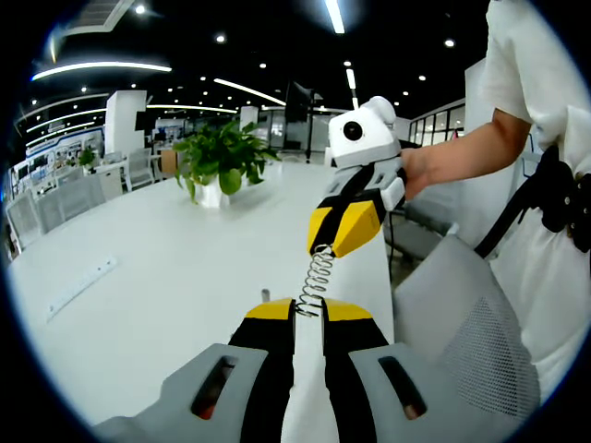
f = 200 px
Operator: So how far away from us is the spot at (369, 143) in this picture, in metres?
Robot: 0.194 m
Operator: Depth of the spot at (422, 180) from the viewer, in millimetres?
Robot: 235 mm
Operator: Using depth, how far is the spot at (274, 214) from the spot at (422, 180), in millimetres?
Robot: 481 mm
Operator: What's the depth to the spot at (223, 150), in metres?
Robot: 0.538 m
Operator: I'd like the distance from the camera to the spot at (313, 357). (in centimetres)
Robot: 21.1 cm
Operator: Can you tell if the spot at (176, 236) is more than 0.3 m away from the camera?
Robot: yes
